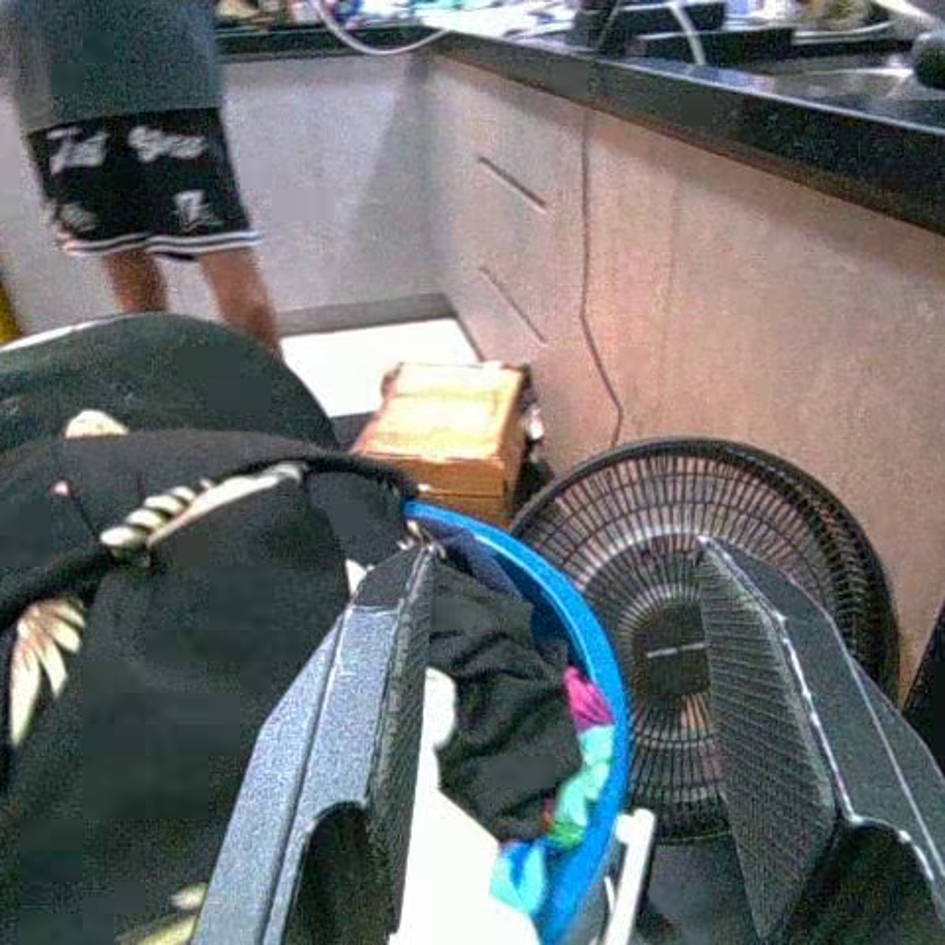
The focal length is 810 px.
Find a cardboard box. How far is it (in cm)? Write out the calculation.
Position in the image: (445, 424)
Edges: (375, 418), (524, 449)
Span in the image = sqrt((524 - 375)**2 + (449 - 418)**2) = 152 px
Physical span ~ 24.9 cm
Distance from the camera = focal length * physical span / span in the image = 810 * 24.9 / 152 = 132.7 cm
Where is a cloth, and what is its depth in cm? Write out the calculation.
Position in the image: (99, 205)
Edges: (129, 117), (157, 252)
Span in the image = sqrt((157 - 129)**2 + (252 - 117)**2) = 138 px
Physical span ~ 18.3 cm
Distance from the camera = focal length * physical span / span in the image = 810 * 18.3 / 138 = 107.4 cm
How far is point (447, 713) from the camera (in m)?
0.280
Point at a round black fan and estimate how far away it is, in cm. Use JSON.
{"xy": [621, 522], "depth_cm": 61.8}
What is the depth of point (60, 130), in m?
1.082
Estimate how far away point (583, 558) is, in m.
0.620
